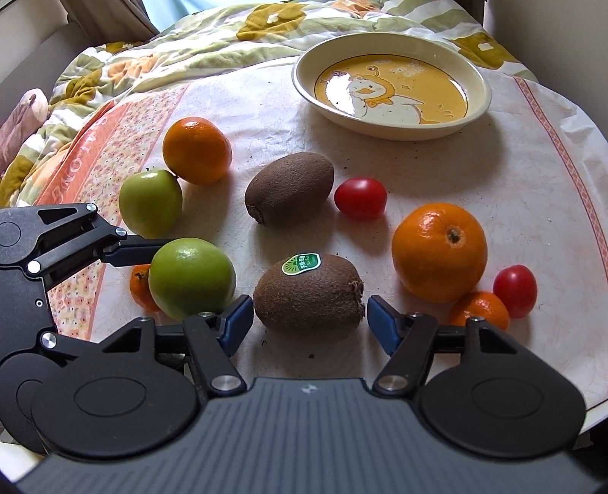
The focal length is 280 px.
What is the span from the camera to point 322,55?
28.0 centimetres

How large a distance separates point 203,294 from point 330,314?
0.223ft

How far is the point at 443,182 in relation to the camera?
0.20m

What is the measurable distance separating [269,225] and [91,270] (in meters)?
0.19

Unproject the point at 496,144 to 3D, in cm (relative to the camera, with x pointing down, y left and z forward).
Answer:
(-8.6, -18.0, 21.7)

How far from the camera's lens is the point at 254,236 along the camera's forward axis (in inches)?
8.05

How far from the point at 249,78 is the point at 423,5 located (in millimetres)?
893

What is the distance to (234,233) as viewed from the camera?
0.21 m

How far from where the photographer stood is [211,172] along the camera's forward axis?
0.21 metres

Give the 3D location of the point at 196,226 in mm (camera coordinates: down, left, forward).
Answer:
(-6, 89, 216)

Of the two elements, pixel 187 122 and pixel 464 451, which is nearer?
pixel 464 451

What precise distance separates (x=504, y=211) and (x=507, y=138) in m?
0.10

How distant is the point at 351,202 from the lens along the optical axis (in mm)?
185

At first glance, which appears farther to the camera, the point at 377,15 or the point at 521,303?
the point at 377,15

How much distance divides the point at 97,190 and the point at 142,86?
0.72 m

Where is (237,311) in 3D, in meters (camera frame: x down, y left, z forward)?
(0.033, 0.029, 0.114)

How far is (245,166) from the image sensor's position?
0.24 metres

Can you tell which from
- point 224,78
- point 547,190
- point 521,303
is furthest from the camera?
point 224,78

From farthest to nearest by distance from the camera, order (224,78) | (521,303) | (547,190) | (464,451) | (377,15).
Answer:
(377,15)
(224,78)
(547,190)
(521,303)
(464,451)

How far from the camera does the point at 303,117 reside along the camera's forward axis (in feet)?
0.86

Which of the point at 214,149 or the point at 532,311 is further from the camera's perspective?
the point at 214,149

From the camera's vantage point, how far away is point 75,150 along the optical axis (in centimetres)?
29.8

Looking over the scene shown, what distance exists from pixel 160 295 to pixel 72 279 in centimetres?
17.1
